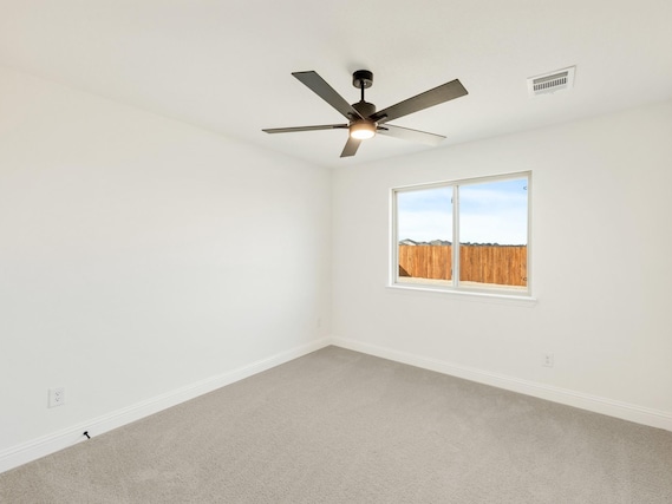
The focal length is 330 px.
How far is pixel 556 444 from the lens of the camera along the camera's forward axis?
7.26ft

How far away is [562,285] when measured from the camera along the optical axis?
9.18 feet

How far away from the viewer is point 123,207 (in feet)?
8.48

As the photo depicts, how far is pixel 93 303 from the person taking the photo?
2439 millimetres

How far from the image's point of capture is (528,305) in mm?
2975

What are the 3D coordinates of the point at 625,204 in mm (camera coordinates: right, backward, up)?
(2268, -2502, 369)

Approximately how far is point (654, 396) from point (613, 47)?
247 cm

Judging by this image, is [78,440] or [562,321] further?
[562,321]

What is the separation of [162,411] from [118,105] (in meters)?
2.43

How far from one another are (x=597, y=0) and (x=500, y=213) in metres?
2.10

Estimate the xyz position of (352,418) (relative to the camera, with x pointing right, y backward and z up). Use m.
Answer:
(0.14, -2.62, -1.32)

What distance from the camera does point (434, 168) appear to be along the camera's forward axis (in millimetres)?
3591

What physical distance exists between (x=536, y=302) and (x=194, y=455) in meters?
2.97

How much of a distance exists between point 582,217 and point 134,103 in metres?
3.69

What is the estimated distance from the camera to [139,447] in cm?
226

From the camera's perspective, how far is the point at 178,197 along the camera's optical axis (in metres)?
2.92

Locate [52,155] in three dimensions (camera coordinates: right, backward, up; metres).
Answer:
(-1.87, -2.25, 0.64)

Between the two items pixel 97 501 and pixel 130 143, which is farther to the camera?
pixel 130 143

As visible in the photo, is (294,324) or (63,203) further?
(294,324)

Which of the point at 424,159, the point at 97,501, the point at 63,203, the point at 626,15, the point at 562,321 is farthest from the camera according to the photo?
the point at 424,159

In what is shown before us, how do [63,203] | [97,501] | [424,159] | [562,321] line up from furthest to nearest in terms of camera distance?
[424,159], [562,321], [63,203], [97,501]

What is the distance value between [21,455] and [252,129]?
9.27ft

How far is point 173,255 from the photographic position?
9.49 feet
